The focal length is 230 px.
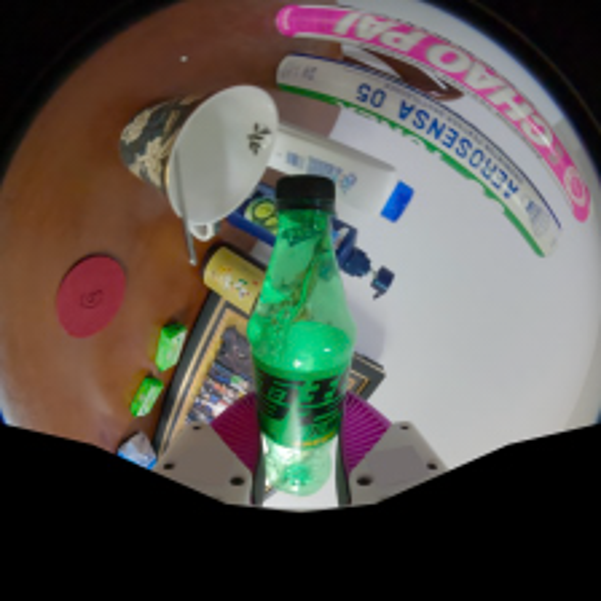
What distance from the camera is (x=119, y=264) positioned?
0.576 ft

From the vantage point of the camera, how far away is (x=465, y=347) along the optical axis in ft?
1.414

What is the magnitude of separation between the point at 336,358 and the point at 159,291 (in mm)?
260

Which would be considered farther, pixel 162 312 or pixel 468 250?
pixel 468 250

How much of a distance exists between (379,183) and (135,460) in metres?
0.614

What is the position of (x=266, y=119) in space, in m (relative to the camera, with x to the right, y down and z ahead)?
(-0.023, -0.124, 0.124)

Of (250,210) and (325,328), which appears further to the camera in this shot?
(250,210)

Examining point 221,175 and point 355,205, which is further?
point 355,205

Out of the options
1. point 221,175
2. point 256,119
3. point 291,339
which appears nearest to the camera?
point 291,339

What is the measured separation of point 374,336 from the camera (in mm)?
460

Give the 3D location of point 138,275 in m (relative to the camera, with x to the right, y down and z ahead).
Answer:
(-0.178, -0.027, 0.211)

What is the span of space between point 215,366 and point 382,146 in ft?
1.918

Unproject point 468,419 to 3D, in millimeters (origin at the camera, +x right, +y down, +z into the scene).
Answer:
(447, 321, 437)

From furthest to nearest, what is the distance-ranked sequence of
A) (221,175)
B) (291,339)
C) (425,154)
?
(425,154)
(221,175)
(291,339)

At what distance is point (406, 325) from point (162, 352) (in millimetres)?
457

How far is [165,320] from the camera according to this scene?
309 mm

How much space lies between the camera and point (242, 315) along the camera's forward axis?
40.1 cm

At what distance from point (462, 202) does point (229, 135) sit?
511mm

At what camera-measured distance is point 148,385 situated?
31.4cm

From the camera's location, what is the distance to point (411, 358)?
17.80 inches

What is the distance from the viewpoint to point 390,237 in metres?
0.439

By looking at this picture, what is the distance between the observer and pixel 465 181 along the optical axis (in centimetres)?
39.6

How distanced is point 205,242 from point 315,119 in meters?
0.302
